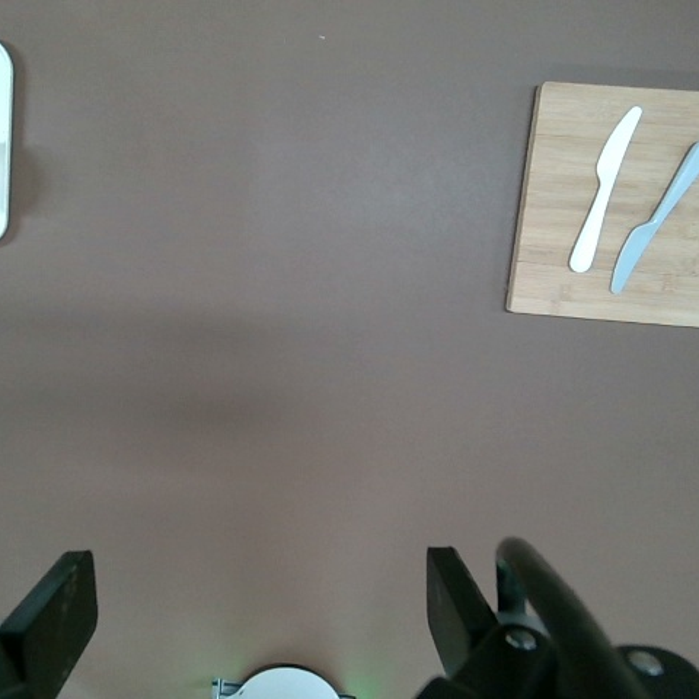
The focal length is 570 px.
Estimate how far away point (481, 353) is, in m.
0.640
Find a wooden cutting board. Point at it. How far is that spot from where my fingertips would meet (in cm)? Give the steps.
Where the fingertips would meet: at (260, 557), depth ≈ 16.4 cm
Wooden cutting board: at (690, 280), depth ≈ 60.5 cm
Ahead = object depth − fingertip depth = 60.5 − 16.4 = 44.1 cm
Right of the fingertips ≈ 43.7 cm
Down from the fingertips ≈ -13.7 cm
Straight-line distance = √(ahead² + right² + down²) = √(44.1² + 43.7² + (-13.7)²) = 63.6 cm
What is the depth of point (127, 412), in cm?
66.6
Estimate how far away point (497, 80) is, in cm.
58.4
